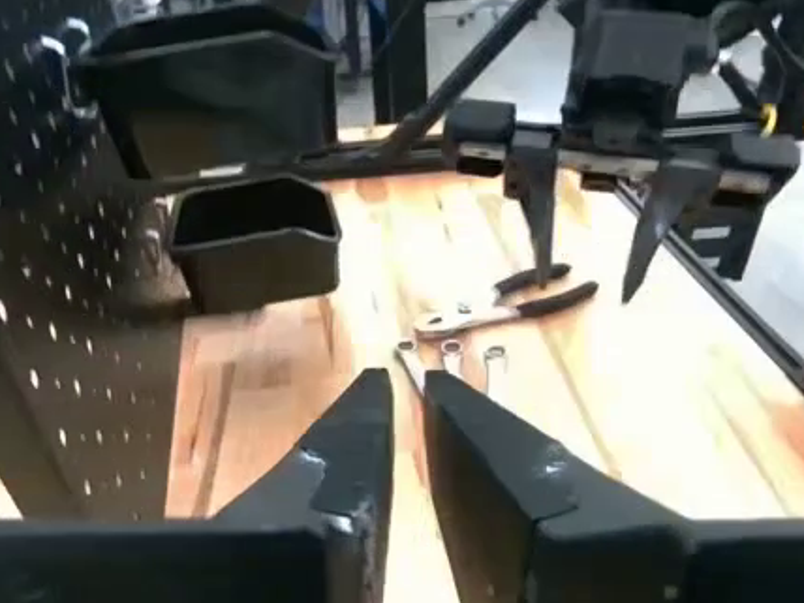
Quick one: fingertip distance to the pliers at (556, 303)?

The gap between the jaw tips and the pliers at (556, 303) is about 36.2cm.

